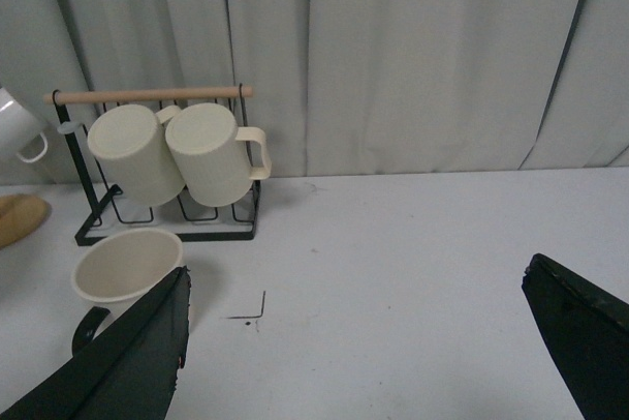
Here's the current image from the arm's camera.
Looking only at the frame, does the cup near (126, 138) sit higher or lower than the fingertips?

Higher.

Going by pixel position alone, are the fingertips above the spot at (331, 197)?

No.

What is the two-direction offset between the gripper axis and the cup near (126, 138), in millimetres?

192 millimetres to the left, then 104 millimetres down.

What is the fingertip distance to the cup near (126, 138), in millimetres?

373 millimetres.

